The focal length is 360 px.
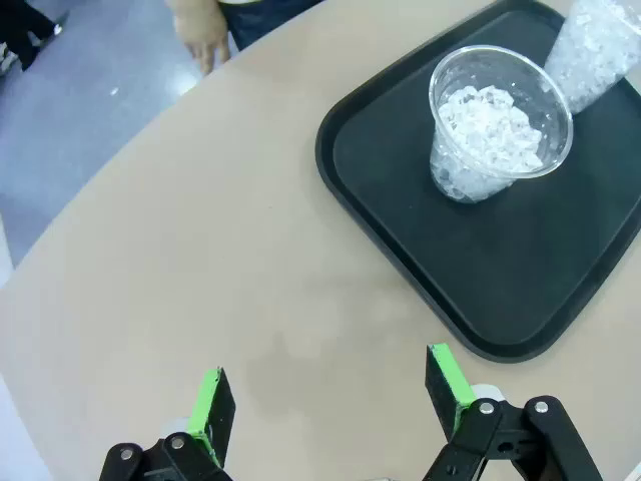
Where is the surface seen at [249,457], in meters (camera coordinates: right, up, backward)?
(-0.070, -0.174, -0.283)

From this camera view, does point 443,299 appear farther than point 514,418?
Yes

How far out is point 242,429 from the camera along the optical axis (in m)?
0.29

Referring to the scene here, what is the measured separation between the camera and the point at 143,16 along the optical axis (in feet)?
4.68

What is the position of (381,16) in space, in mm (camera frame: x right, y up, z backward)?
(57, 263, -325)

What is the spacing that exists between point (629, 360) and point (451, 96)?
0.981 ft

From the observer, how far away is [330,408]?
0.28 m

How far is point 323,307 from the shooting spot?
29.3 centimetres

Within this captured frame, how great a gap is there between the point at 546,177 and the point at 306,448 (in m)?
0.32

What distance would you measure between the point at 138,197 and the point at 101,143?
4.503 feet

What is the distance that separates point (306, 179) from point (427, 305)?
0.482 ft

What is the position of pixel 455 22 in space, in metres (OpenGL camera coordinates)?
(0.138, 0.260, -0.318)

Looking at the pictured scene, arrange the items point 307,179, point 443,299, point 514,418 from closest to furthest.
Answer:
point 514,418, point 443,299, point 307,179

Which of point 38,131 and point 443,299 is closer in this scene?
point 443,299

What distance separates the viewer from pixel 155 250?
0.32m

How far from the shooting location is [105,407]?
0.30 metres

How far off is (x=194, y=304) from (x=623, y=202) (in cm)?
42.8

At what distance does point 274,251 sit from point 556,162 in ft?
0.74

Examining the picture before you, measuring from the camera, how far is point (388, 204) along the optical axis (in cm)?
29.6

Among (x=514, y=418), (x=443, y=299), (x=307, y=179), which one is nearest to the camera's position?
(x=514, y=418)

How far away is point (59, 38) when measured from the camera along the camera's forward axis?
1.51 m

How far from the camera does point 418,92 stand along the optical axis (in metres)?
0.31

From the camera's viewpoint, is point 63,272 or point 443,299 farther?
point 63,272
